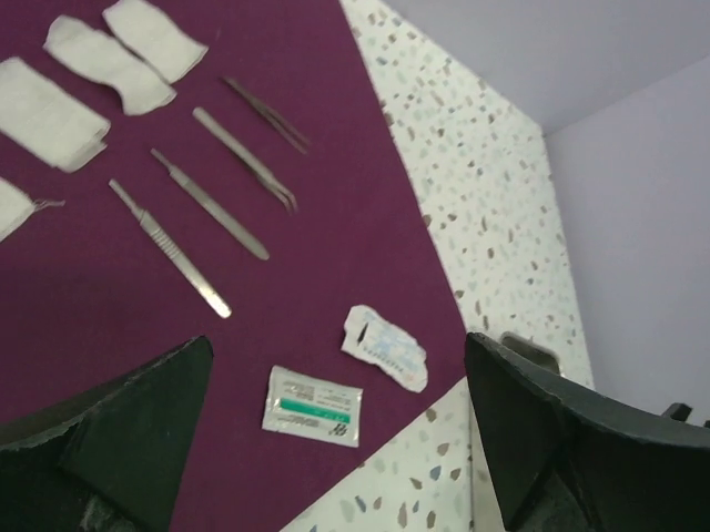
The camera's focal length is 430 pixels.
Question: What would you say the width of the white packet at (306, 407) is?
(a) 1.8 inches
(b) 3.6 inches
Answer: a

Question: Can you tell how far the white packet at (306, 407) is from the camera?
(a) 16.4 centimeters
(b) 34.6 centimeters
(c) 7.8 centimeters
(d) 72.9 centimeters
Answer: b

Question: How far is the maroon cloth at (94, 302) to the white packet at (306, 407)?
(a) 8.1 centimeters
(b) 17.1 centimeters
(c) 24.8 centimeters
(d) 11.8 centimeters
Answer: b

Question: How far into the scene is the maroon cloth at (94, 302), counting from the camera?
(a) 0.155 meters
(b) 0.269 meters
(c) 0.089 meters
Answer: b

